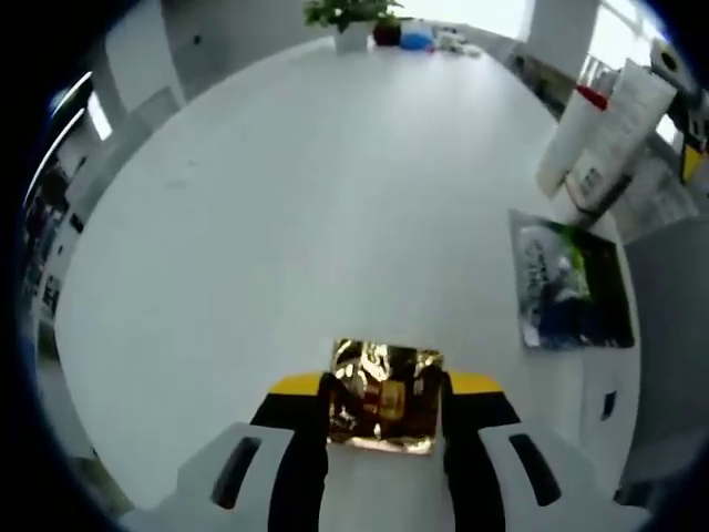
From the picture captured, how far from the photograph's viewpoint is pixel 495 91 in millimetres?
343

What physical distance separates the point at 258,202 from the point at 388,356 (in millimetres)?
169

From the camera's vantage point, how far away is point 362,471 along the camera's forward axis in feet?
0.321

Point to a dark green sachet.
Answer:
(573, 283)

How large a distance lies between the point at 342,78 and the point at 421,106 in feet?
0.725

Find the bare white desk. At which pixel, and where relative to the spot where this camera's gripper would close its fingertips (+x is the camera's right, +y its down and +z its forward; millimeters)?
(277, 211), offset (-81, -102, 57)

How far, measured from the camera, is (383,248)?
6.36 inches

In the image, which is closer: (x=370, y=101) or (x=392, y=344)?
(x=392, y=344)

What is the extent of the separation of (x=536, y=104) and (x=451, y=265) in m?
0.527

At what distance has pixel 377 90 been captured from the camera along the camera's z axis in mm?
304

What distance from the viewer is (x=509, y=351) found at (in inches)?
4.99

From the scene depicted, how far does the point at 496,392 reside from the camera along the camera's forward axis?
7.4 cm

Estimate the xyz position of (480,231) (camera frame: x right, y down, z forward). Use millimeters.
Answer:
(80, -32, 168)

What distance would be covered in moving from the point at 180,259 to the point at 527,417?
11.98 inches

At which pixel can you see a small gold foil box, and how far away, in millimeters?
(384, 396), 115 millimeters

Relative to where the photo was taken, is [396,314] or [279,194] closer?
[396,314]

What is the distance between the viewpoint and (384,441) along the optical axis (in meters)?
0.100

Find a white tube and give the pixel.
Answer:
[604,139]

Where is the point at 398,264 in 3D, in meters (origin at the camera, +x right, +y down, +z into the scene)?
(0.015, -0.006, 0.156)

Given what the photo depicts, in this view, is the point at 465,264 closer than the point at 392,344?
No

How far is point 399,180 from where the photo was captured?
19.3 centimetres
